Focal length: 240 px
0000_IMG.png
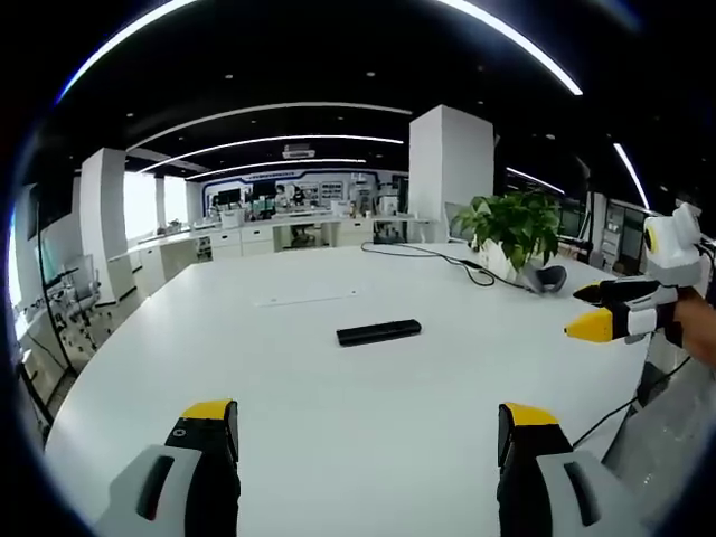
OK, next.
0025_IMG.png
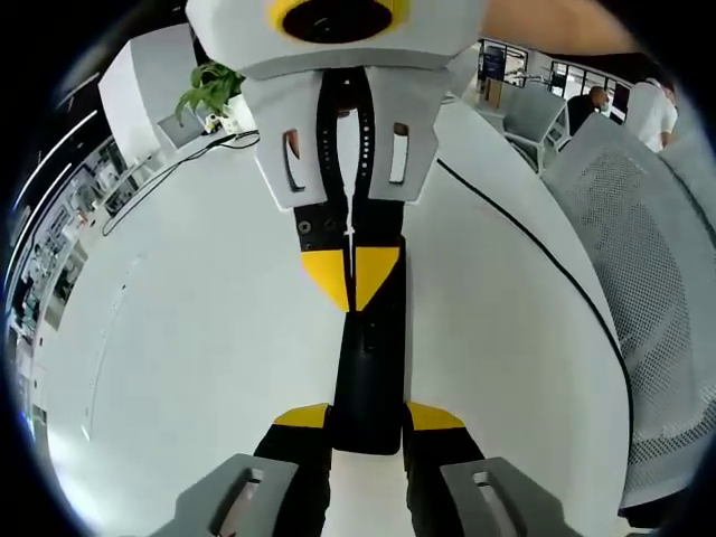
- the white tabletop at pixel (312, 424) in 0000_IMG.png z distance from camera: 23 cm
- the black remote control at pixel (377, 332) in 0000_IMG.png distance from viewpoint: 40 cm
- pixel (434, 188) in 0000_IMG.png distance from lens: 316 cm
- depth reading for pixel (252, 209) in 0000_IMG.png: 372 cm
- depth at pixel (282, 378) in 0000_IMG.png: 30 cm
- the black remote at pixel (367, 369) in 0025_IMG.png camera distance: 12 cm
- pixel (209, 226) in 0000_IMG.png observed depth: 268 cm
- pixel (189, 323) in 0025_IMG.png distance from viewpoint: 17 cm
